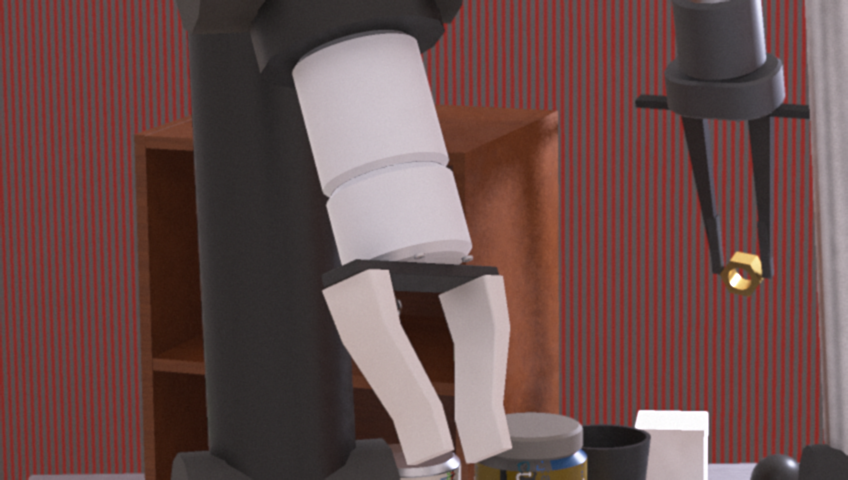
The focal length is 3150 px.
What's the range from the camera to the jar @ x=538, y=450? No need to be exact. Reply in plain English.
The camera depth at the jar @ x=538, y=450 is 6 ft.
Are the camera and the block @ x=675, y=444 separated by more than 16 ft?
No
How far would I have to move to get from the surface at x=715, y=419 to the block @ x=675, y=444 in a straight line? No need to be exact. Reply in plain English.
The block @ x=675, y=444 lies at a distance from the surface at x=715, y=419 of about 8 ft.
